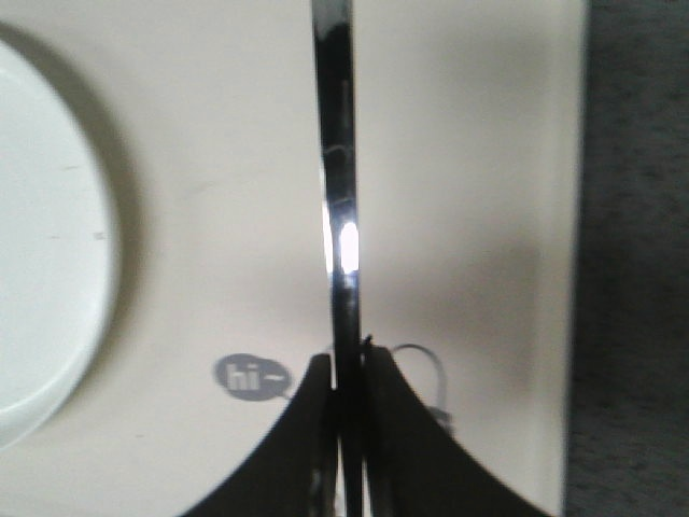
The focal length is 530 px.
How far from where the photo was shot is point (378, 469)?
8.0cm

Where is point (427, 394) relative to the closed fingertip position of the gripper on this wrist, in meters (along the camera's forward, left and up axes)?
(0.081, -0.029, -0.023)

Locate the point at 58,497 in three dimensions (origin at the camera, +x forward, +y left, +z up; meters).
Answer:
(0.225, 0.119, -0.106)

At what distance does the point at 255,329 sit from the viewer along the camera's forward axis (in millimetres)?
209

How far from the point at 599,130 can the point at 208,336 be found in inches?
6.47

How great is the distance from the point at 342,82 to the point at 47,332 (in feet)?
0.646

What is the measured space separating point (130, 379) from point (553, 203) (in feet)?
0.583

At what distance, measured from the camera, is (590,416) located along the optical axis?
0.618ft

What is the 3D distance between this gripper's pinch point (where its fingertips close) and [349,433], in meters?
0.013

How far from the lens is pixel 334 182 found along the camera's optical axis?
3.50 inches

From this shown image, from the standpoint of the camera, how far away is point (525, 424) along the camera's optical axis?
190 mm

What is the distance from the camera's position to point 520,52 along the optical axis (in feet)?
0.624

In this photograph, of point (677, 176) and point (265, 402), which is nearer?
point (677, 176)

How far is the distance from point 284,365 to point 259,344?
13mm

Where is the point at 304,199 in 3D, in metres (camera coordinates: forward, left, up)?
(0.205, 0.014, 0.018)

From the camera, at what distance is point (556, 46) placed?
18.6cm

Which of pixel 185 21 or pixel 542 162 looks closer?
pixel 542 162

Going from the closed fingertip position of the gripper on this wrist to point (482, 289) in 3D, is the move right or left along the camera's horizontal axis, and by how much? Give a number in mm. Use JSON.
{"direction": "right", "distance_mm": 49}

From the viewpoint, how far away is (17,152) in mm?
223

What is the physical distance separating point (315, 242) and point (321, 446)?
12.8 cm

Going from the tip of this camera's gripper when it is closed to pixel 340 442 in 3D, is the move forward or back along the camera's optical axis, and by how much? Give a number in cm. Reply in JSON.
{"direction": "back", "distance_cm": 2.6}

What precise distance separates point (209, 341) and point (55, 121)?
4.27 inches

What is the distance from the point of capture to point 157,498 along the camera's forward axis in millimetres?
217

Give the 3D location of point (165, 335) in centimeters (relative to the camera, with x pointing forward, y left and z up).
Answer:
(21.5, 7.1, -3.6)
